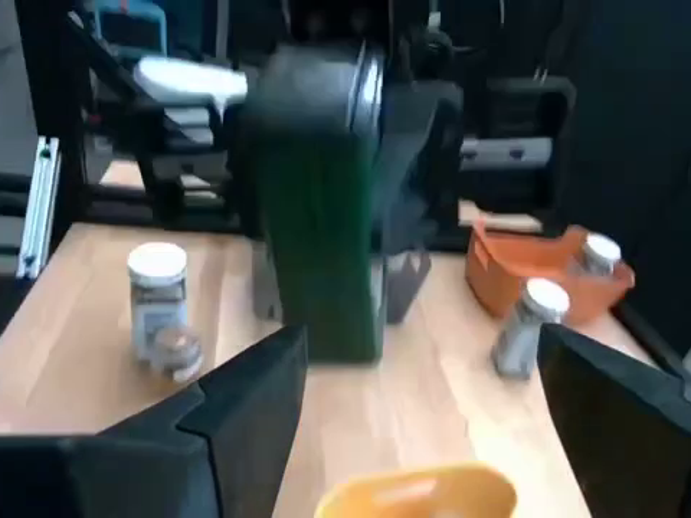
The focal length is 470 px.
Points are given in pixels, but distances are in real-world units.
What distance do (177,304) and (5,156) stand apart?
2268 millimetres

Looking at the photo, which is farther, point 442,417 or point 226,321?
point 226,321

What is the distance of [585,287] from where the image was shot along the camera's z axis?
563 mm

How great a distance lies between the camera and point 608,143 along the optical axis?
1.289 m

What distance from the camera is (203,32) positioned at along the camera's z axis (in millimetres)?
2331

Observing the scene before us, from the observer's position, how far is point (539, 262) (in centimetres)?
69.7

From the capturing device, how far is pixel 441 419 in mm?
443

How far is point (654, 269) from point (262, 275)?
5.176 feet

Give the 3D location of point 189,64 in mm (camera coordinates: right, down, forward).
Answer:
(-689, -865, 2114)

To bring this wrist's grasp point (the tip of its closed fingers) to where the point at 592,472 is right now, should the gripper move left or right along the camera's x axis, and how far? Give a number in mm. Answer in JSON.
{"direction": "right", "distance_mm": 27}

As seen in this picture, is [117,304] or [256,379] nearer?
[256,379]

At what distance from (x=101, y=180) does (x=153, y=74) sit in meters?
1.507

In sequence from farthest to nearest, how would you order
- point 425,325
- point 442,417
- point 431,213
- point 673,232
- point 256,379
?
point 673,232 → point 425,325 → point 442,417 → point 431,213 → point 256,379

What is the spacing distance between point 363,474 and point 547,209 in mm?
276

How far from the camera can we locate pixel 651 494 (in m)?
0.065

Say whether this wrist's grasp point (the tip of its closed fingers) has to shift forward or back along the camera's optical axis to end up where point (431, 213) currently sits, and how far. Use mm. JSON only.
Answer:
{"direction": "forward", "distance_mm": 83}

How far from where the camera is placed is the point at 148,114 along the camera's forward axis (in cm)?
20.4

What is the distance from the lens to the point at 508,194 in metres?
0.212

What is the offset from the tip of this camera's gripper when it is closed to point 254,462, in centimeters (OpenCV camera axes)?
(-3.3, 1.5, -3.0)

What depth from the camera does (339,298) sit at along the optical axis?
14.4 centimetres

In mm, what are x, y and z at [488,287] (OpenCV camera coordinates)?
(183, 36, 586)

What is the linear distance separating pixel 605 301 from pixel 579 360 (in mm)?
587

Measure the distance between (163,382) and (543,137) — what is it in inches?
13.64

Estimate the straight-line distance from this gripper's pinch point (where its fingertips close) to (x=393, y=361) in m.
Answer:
0.400

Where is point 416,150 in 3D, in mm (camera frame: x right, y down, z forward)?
(25, -38, 164)

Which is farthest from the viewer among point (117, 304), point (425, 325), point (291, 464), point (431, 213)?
point (425, 325)

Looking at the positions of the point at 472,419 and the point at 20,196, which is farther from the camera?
the point at 20,196
